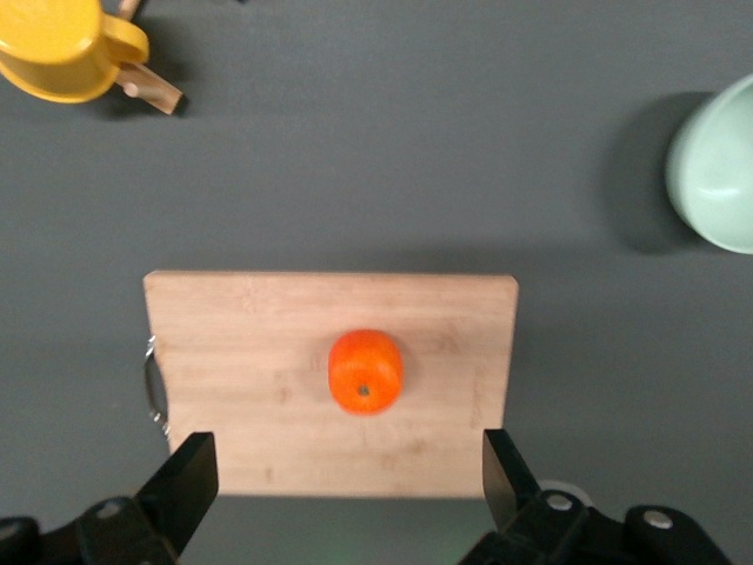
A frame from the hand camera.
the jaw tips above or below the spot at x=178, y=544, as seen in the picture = above
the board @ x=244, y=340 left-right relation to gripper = left
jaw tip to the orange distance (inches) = 8.2
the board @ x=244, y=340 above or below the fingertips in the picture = above
